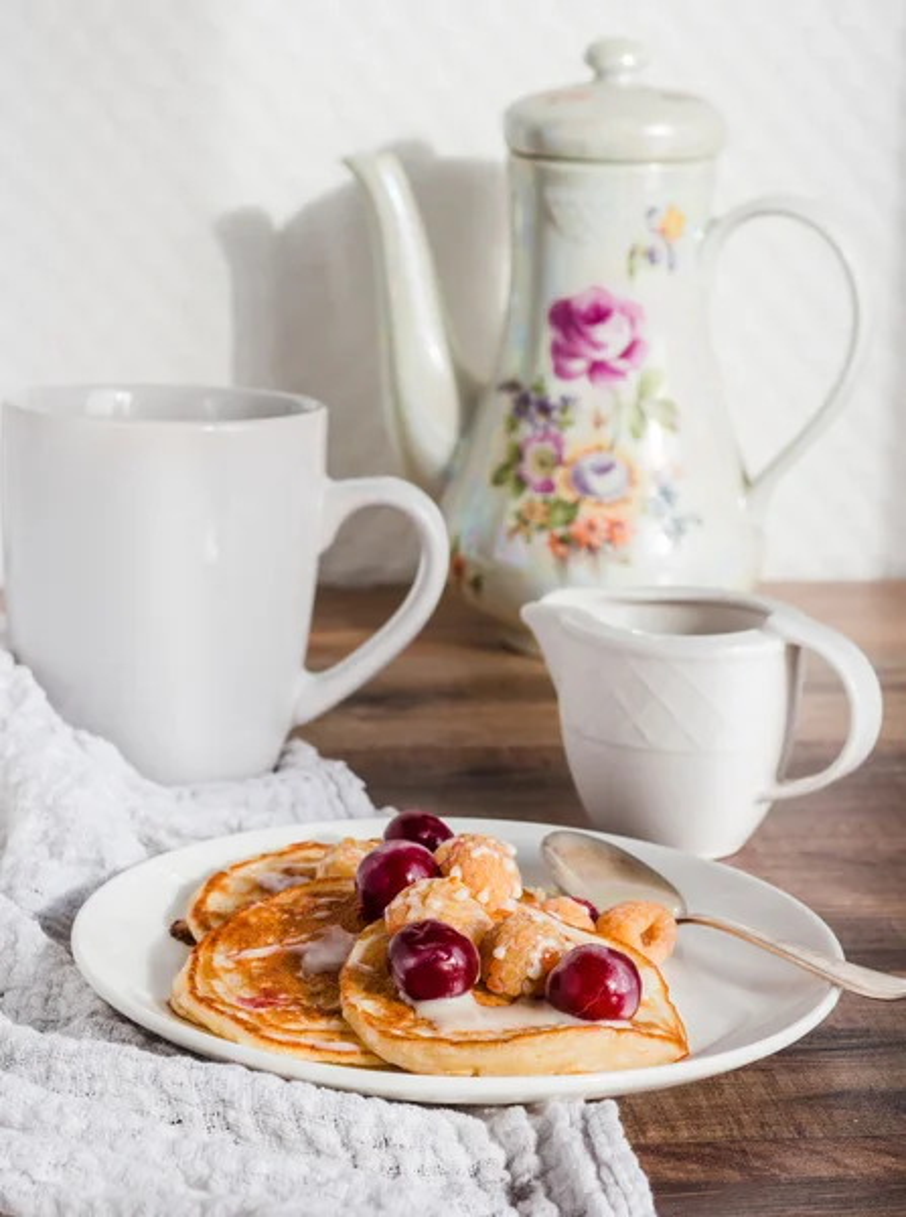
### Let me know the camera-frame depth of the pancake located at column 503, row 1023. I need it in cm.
69.8

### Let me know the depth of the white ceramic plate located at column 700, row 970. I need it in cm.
76.3

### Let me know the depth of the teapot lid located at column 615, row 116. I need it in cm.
100.3

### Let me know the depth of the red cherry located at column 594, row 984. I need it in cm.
69.2

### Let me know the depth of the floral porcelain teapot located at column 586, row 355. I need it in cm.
103.5

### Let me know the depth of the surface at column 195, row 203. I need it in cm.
116.4

